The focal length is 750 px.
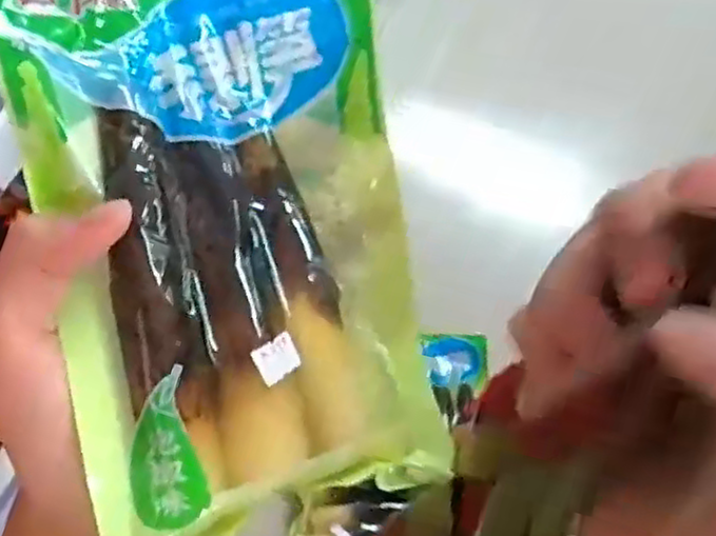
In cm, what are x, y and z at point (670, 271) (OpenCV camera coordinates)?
(7.6, 0.1, 21.6)

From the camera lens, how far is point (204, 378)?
0.23 meters

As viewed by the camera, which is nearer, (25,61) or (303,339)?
(25,61)

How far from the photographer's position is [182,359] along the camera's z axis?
221 mm

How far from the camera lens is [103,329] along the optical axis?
0.22m

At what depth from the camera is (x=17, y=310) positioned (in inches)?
8.04

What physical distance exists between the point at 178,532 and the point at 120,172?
0.11 meters

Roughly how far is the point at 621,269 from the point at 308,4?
14.8 cm

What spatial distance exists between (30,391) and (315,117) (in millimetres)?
144

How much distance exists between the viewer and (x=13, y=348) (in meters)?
0.20

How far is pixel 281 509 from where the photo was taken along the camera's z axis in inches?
33.47

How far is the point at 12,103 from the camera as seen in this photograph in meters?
0.21

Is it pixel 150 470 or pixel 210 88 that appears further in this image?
pixel 210 88

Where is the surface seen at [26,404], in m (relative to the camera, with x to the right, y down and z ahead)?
(-0.096, 0.040, 0.204)

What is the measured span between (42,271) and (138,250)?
1.20 inches

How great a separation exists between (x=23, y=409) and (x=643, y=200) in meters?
0.18

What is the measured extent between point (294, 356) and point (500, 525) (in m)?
0.08

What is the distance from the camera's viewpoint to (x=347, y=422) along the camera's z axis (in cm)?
26.4

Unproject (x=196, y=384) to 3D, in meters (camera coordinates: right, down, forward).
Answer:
(-0.050, 0.036, 0.225)

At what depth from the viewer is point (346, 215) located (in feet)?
0.94
